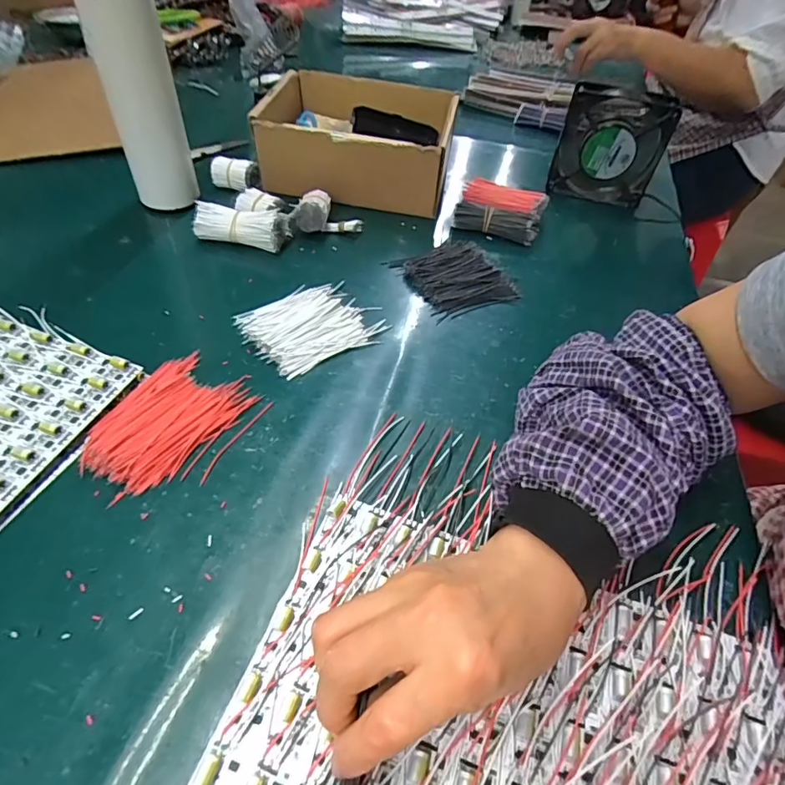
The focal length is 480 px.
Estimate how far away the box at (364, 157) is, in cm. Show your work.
Edges: (248, 120), (450, 152)
Actual size ≈ 25.8 cm
Size in the image = √((450 − 248)² + (152 − 120)²) = 205 px
Depth = focal length × actual size ÷ size in the image = 480 × 25.8 ÷ 205 = 60.4 cm
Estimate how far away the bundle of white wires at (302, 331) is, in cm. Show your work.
Edges: (264, 358), (379, 308)
Actual size ≈ 11.4 cm
Size in the image = √((379 − 264)² + (358 − 308)²) = 125 px
Depth = focal length × actual size ÷ size in the image = 480 × 11.4 ÷ 125 = 43.8 cm
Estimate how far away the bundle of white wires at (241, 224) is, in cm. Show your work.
Edges: (194, 216), (291, 235)
Actual size ≈ 10.5 cm
Size in the image = √((291 − 194)² + (235 − 216)²) = 99 px
Depth = focal length × actual size ÷ size in the image = 480 × 10.5 ÷ 99 = 50.9 cm
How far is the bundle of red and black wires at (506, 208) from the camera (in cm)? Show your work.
Edges: (456, 204), (539, 225)
Actual size ≈ 10.2 cm
Size in the image = √((539 − 456)² + (225 − 204)²) = 86 px
Depth = focal length × actual size ÷ size in the image = 480 × 10.2 ÷ 86 = 56.9 cm
